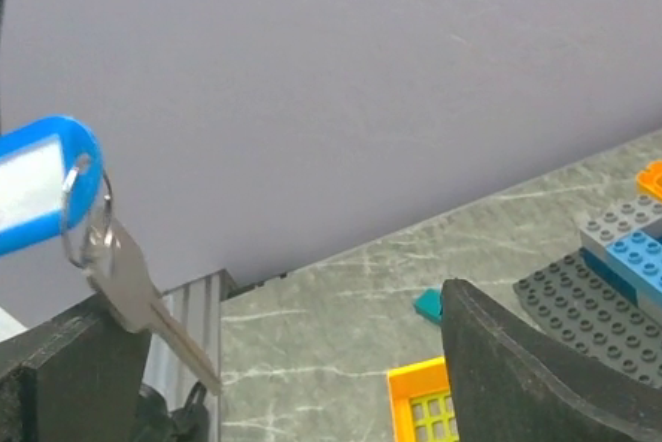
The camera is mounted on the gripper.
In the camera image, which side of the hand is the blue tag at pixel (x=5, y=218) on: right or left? Left
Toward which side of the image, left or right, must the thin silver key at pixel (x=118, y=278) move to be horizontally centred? Right
